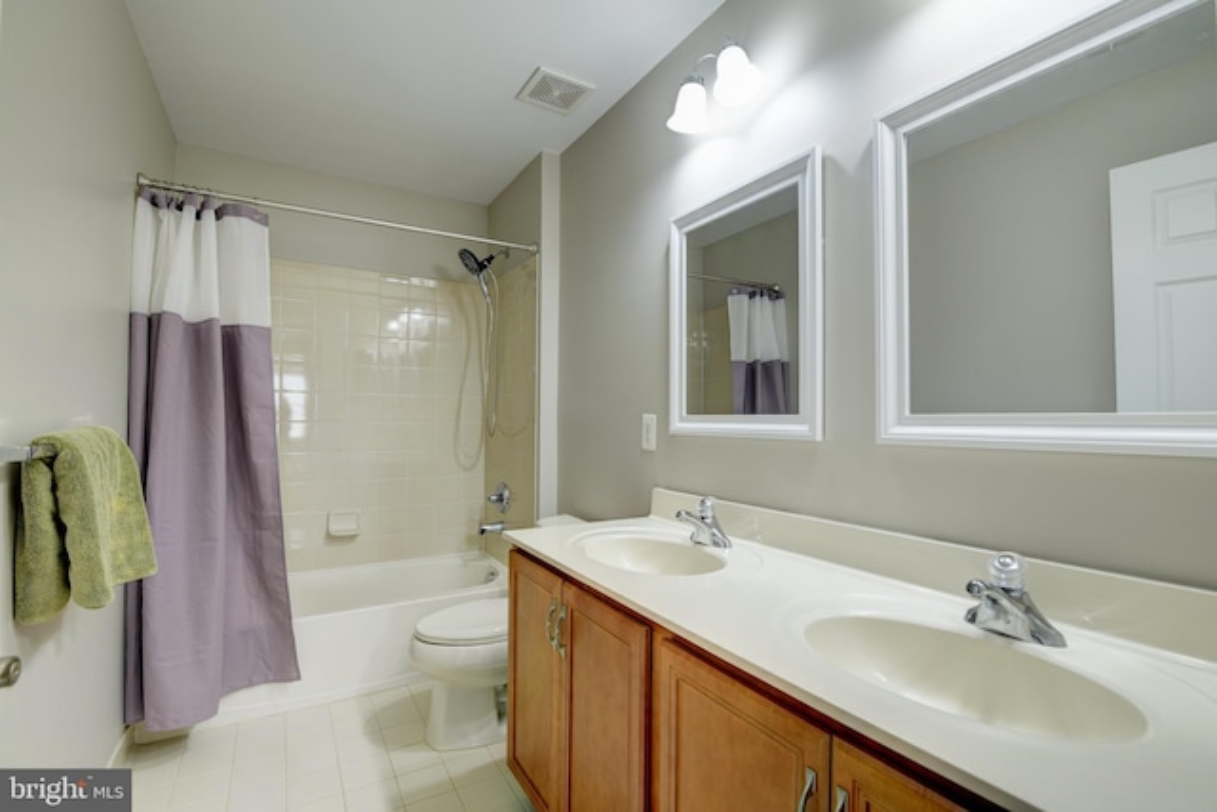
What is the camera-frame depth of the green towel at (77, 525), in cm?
103.6
